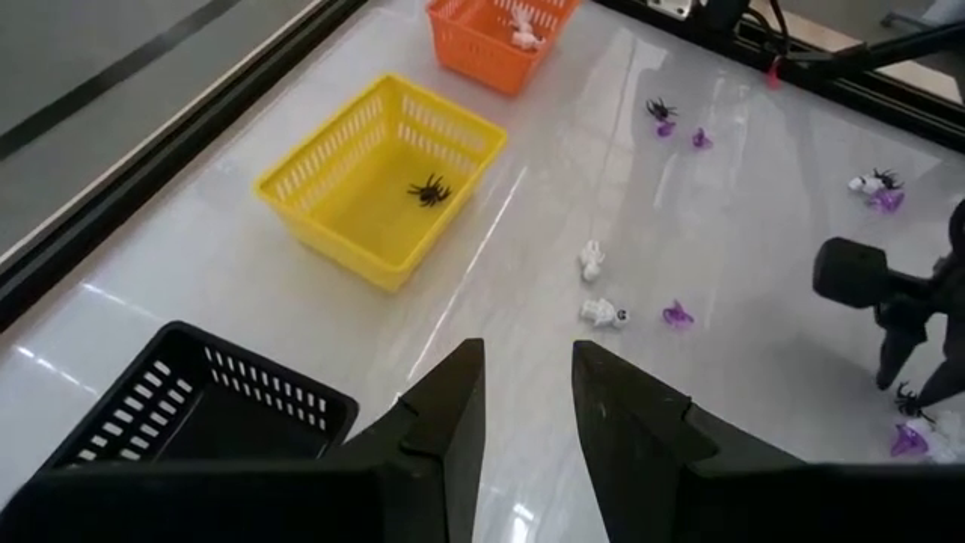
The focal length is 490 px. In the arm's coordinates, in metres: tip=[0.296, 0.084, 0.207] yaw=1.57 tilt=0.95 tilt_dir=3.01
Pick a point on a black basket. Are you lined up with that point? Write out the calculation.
Black basket: pixel (213, 406)
Spot straight below the gripper: (440, 507)
Offset right in the picture: about -0.136 m
Offset up in the picture: about 0.049 m
Picture right, in the arm's axes = (cos(yaw), sin(yaw)) = (cos(1.57), sin(1.57)) = (0.001, 1.000)
Picture up, in the arm's axes = (-sin(yaw), cos(yaw)) = (-1.000, 0.001)
Move = offset right * picture right + offset up * picture up = -0.136 * (0.001, 1.000) + 0.049 * (-1.000, 0.001) = (-0.049, -0.136) m
New position = tip + move = (0.296, 0.084) + (-0.049, -0.136) = (0.247, -0.052) m
Length of the move = sqrt((-0.049)^2 + (-0.136)^2) = 0.145 m
Lined up (within 0.02 m)? 0.145 >= 0.02, so no
